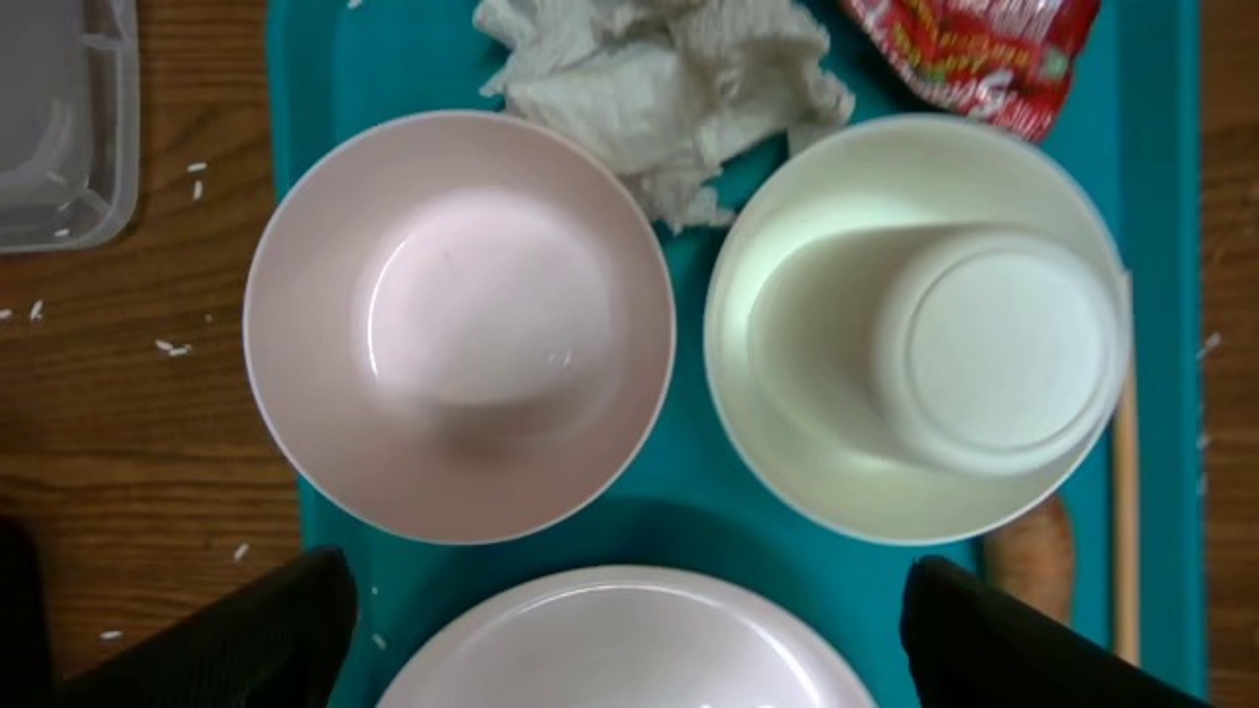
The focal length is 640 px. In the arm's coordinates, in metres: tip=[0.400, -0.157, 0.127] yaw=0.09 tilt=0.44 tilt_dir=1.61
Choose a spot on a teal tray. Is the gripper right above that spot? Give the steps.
Teal tray: at (382, 59)
Spot straight below the gripper: (620, 474)
Error right in the image ≈ -0.082 m
Error up in the image ≈ 0.133 m
Image right, in the arm's axes = (cos(yaw), sin(yaw)) = (cos(0.09), sin(0.09)) = (0.996, 0.090)
Image up, in the arm's axes = (-sin(yaw), cos(yaw)) = (-0.090, 0.996)
Move = error right * image right + error up * image up = -0.082 * (0.996, 0.090) + 0.133 * (-0.090, 0.996) = (-0.094, 0.125) m
Target = tip + move = (0.400, -0.157) + (-0.094, 0.125) = (0.306, -0.032) m
Distance to move = sqrt((-0.094)^2 + 0.125^2) = 0.156 m
Lined up (within 0.02 m)? 0.156 >= 0.02, so no
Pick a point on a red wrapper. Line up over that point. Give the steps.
Red wrapper: at (980, 56)
Spot straight below the gripper: (620, 474)
Error right in the image ≈ 0.114 m
Error up in the image ≈ 0.129 m
Image right, in the arm's axes = (cos(yaw), sin(yaw)) = (cos(0.09), sin(0.09)) = (0.996, 0.090)
Image up, in the arm's axes = (-sin(yaw), cos(yaw)) = (-0.090, 0.996)
Move = error right * image right + error up * image up = 0.114 * (0.996, 0.090) + 0.129 * (-0.090, 0.996) = (0.102, 0.139) m
Target = tip + move = (0.400, -0.157) + (0.102, 0.139) = (0.502, -0.018) m
Distance to move = sqrt(0.102^2 + 0.139^2) = 0.172 m
Lined up to begin with (within 0.02 m)? 0.172 >= 0.02, so no
